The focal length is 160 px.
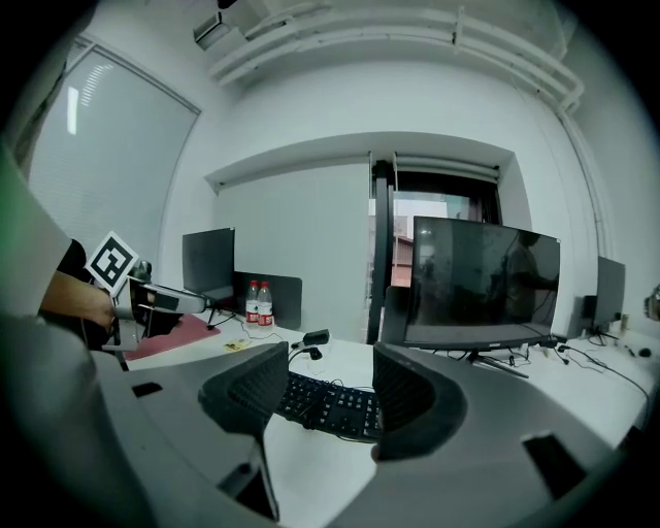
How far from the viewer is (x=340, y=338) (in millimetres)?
820

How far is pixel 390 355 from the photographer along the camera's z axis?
0.253 feet

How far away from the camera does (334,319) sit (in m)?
0.831

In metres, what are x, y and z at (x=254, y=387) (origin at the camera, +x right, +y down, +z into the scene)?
(-0.037, 0.059, 0.060)

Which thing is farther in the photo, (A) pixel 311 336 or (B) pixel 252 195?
(B) pixel 252 195

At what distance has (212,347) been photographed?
0.440m

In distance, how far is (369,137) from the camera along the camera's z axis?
669mm

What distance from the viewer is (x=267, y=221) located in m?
0.957

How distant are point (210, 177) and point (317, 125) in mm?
974

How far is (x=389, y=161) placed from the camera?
2.709 ft

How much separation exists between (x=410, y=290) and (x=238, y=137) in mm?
1507

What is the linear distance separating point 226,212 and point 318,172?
794 mm

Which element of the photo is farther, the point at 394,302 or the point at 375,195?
the point at 375,195

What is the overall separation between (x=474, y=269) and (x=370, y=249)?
53.4cm

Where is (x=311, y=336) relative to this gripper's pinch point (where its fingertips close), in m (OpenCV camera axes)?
(-0.054, 0.191, 0.405)

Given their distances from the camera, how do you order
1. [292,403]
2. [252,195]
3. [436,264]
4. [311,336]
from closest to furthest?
[292,403] < [436,264] < [311,336] < [252,195]

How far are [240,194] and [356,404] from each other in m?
1.358

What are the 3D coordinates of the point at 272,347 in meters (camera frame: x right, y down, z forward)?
(-0.035, 0.050, 0.087)

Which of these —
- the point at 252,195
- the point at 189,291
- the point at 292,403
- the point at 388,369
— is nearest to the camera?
the point at 388,369

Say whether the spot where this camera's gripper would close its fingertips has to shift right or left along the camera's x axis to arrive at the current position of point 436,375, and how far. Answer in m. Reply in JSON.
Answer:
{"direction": "right", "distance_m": 0.050}

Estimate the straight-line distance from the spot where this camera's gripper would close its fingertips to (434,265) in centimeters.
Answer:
38.5

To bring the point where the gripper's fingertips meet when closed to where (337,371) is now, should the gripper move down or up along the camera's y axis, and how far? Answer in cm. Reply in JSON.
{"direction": "down", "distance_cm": 25.7}

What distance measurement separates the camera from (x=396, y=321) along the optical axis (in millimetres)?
527

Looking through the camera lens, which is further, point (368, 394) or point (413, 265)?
point (413, 265)

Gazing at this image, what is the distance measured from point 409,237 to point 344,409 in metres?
0.904

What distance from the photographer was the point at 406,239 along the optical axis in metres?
0.879

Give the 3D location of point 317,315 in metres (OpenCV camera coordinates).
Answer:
(-0.070, 0.276, 0.859)
